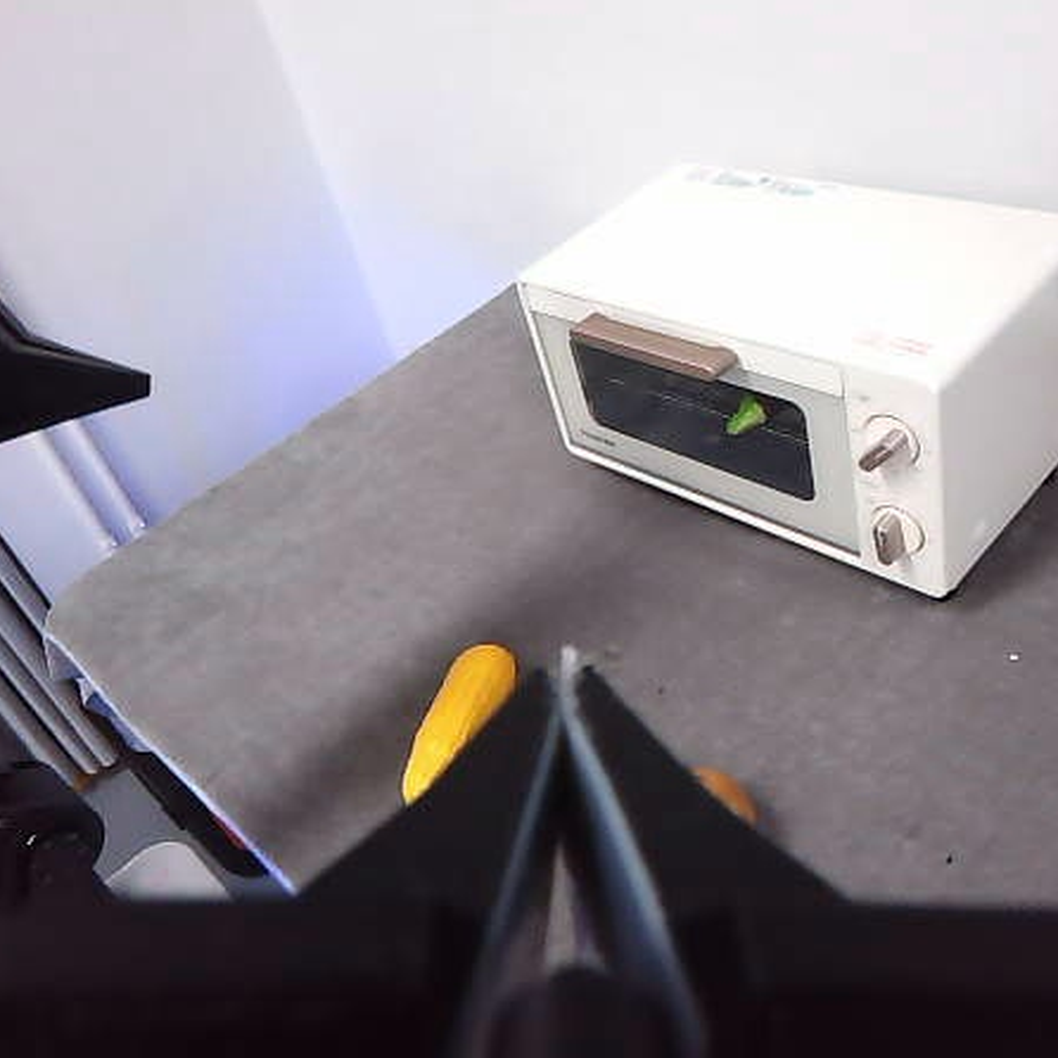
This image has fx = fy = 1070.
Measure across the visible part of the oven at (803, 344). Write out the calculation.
Actual size ≈ 26.6 cm
Opposite edges: (777, 534), (825, 184)
Size in pixels = √((825 − 777)² + (534 − 184)²) = 353 px
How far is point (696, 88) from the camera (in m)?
1.041
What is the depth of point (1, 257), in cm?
142.5
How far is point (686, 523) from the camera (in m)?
0.865
